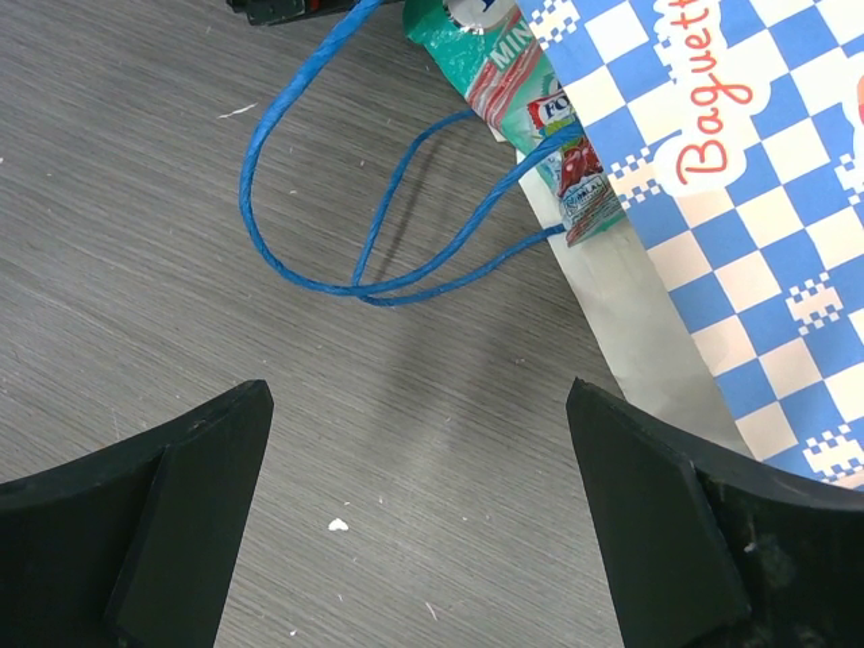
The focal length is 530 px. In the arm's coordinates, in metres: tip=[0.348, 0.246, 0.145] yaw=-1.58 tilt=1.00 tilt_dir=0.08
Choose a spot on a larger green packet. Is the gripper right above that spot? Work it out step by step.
Larger green packet: at (481, 43)
Going straight down, the gripper lands at: (457, 394)
Error right in the picture ≈ 0.018 m
Error up in the picture ≈ 0.165 m
Picture right, in the arm's axes = (cos(yaw), sin(yaw)) = (cos(-1.58), sin(-1.58)) = (-0.009, -1.000)
Picture up, in the arm's axes = (-sin(yaw), cos(yaw)) = (1.000, -0.009)
Move = error right · picture right + error up · picture up = 0.018 · (-0.009, -1.000) + 0.165 · (1.000, -0.009) = (0.165, -0.019) m
New position = tip + move = (0.348, 0.246) + (0.165, -0.019) = (0.513, 0.227) m
Distance to move = √(0.165² + (-0.019)²) = 0.166 m
Lined up (within 0.02 m)? 0.166 ≥ 0.02, so no
